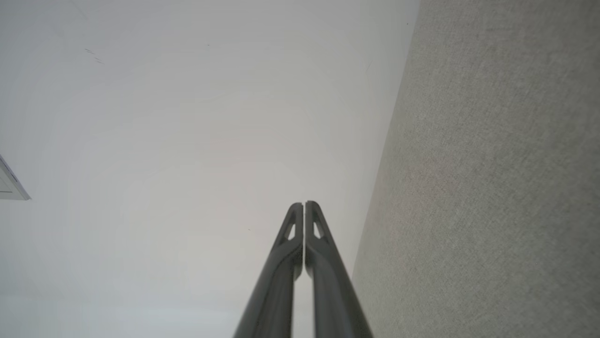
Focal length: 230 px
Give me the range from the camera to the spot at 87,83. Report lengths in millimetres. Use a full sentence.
The estimated depth of the spot at 87,83 from the camera is 318 mm.
